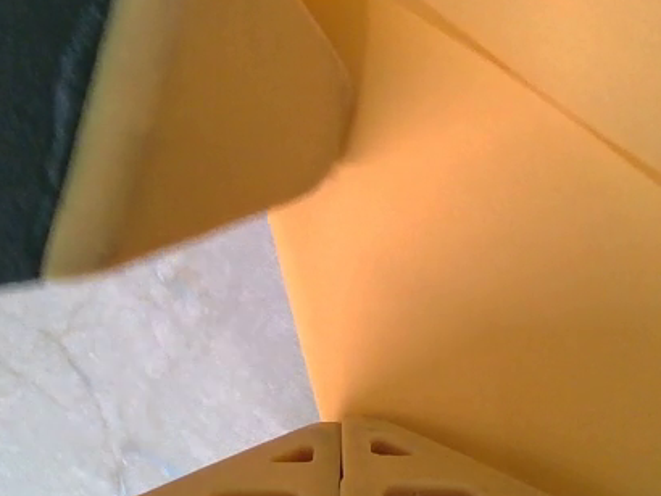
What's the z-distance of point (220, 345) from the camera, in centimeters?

10.8 centimeters

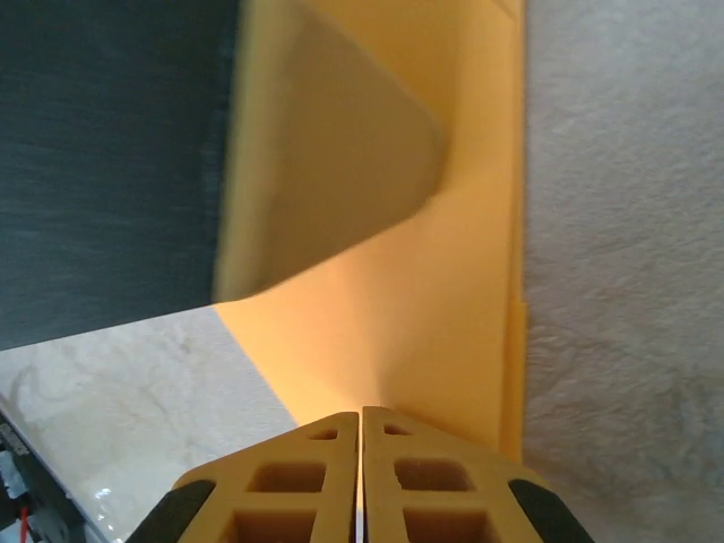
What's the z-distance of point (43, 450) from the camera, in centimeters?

31.2 centimeters

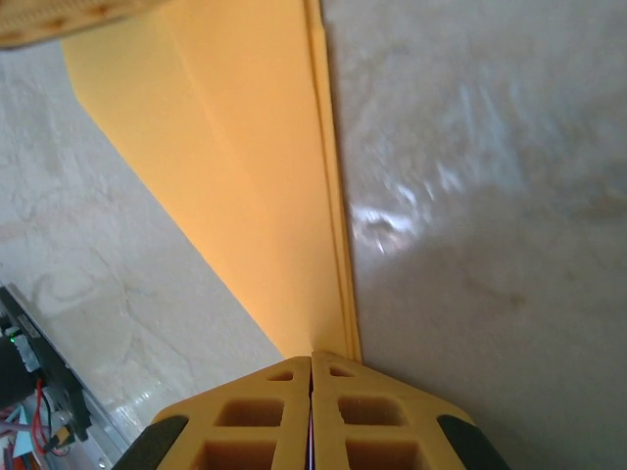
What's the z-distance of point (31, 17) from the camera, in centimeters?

7.2 centimeters

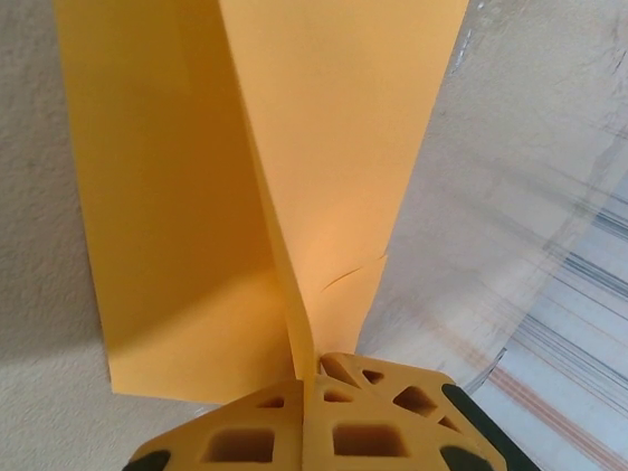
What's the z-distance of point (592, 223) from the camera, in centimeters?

61.0 centimeters

